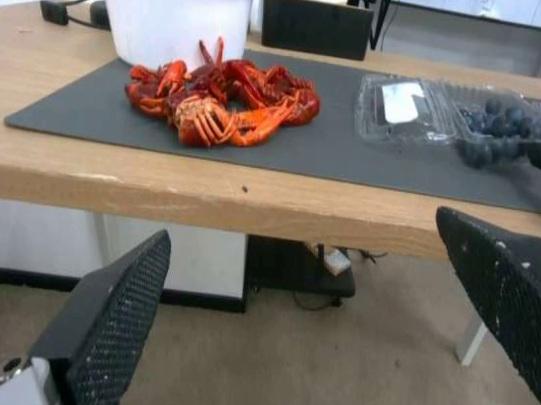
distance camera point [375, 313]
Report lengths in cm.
Approx. 126.2 centimetres
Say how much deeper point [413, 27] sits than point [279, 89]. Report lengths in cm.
Approx. 249.4 centimetres
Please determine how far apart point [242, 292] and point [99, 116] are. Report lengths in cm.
Approx. 90.8 centimetres
